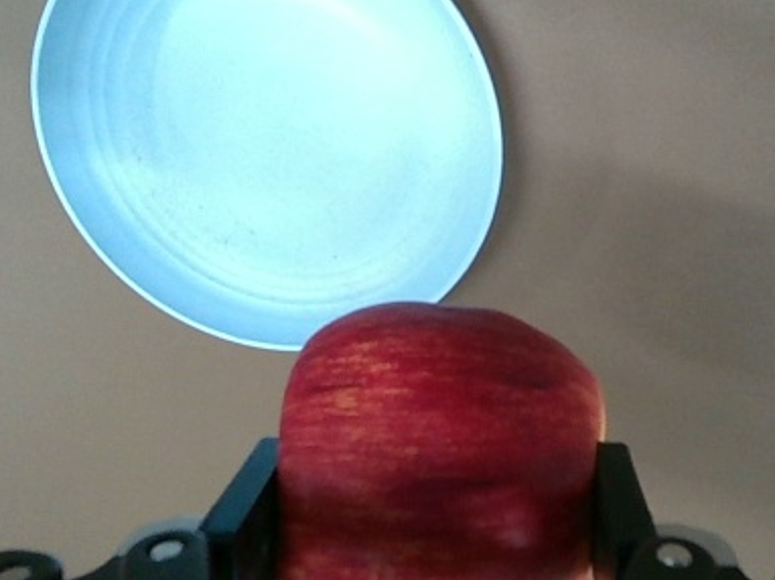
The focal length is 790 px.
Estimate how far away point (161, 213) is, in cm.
36.0
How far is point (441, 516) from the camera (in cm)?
12.8
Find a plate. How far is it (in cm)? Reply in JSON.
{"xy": [264, 165], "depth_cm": 35.0}
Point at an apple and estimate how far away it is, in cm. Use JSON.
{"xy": [437, 489], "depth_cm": 12.9}
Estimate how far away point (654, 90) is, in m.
0.323
